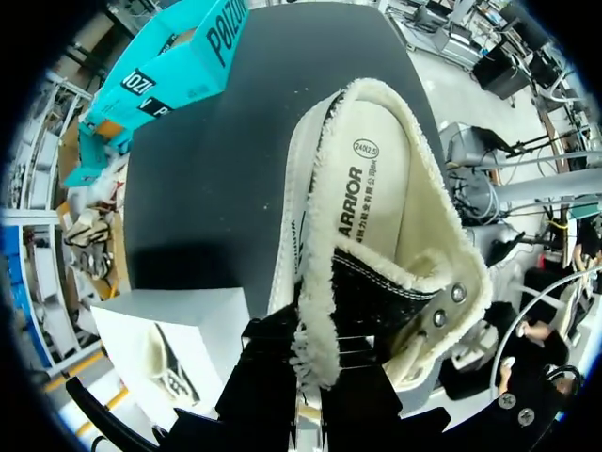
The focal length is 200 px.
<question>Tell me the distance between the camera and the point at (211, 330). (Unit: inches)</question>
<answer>Roughly 7.2 inches.</answer>
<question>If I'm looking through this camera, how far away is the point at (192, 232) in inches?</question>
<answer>Approximately 11.8 inches.</answer>
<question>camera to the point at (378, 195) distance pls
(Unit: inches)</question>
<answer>4.5 inches.</answer>
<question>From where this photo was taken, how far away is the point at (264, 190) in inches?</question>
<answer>The point at (264, 190) sits about 11.7 inches away.</answer>
